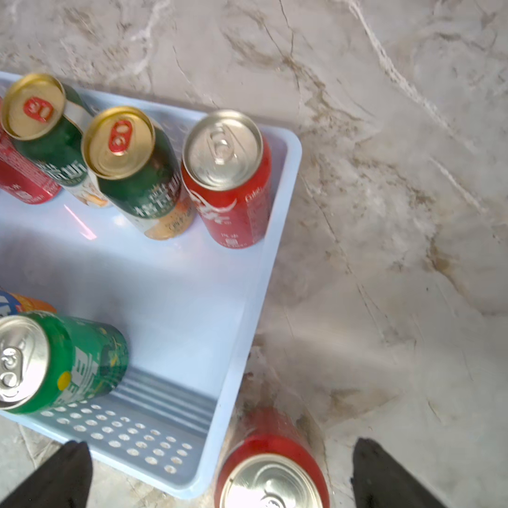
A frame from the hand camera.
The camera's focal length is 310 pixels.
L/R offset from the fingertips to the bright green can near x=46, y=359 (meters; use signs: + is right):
-0.111
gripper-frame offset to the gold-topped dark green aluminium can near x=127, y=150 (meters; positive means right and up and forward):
(-0.068, 0.064, 0.171)
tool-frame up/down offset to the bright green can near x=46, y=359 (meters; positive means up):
-0.043
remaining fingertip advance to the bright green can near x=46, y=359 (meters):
0.091
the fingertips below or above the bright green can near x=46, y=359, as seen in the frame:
below
